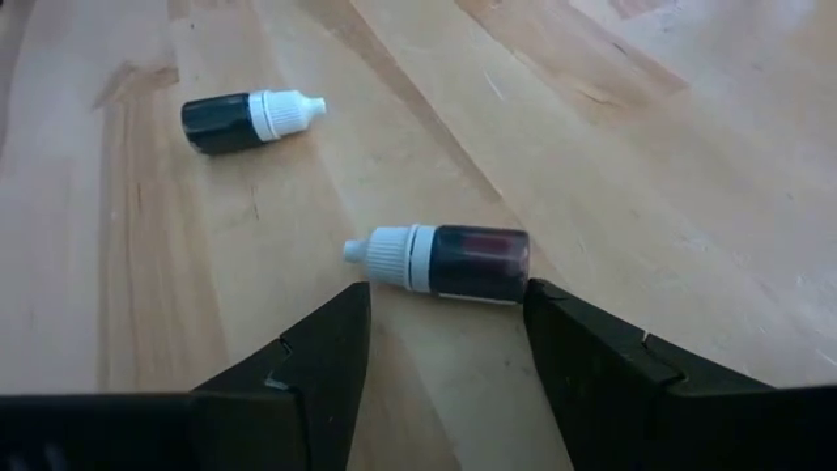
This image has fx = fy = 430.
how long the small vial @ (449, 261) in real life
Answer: 35 millimeters.
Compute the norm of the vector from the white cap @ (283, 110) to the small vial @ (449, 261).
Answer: 54 millimeters.
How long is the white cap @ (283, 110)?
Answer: 14 millimeters.
